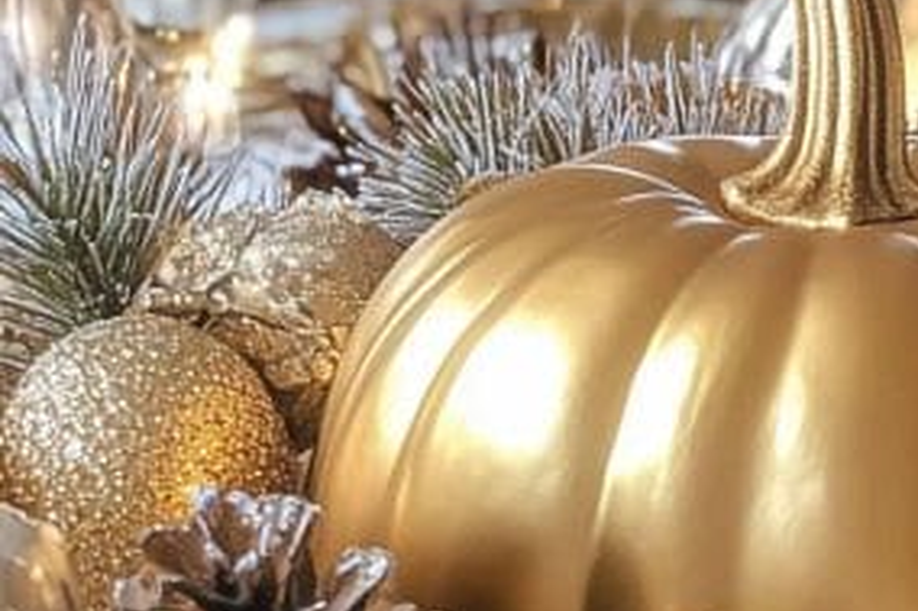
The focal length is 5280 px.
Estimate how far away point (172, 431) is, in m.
0.903
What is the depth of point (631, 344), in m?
0.861
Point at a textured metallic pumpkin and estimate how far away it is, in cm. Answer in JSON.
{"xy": [842, 434], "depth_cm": 84.6}
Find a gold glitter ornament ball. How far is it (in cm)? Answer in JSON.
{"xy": [276, 292], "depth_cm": 94.1}
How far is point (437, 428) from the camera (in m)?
0.869
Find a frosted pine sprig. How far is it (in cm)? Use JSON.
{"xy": [534, 121], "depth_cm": 99.1}
